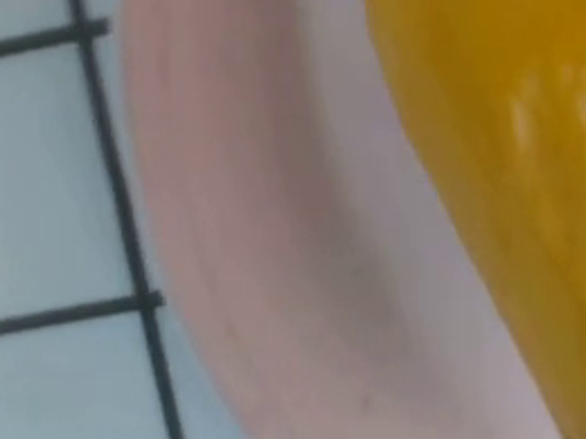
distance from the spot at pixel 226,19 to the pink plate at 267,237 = 31 mm
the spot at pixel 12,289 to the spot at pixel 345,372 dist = 57 mm
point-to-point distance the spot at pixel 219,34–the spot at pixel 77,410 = 66 mm
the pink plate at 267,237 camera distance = 198 mm
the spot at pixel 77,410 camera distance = 218 mm
